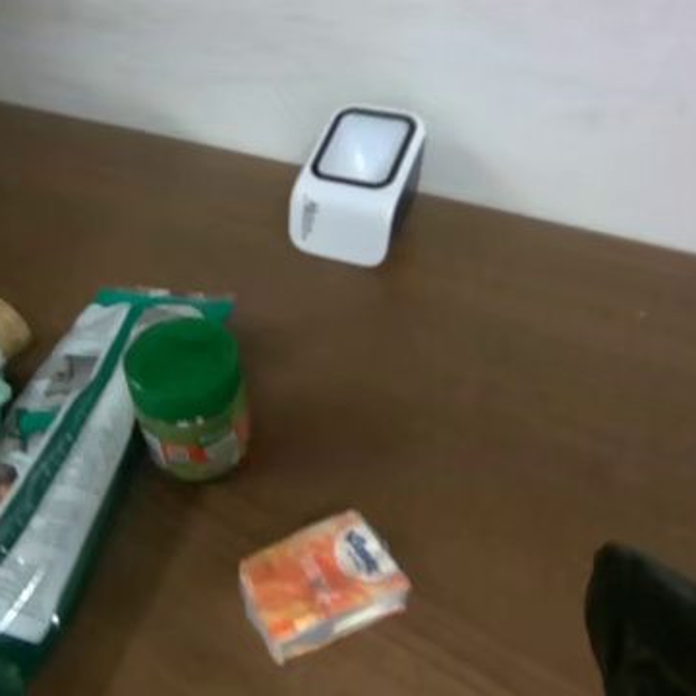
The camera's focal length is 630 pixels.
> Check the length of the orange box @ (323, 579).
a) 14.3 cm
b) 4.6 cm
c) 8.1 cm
c) 8.1 cm
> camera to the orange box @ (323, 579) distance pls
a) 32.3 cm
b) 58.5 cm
a) 32.3 cm
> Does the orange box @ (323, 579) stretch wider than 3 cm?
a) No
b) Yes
b) Yes
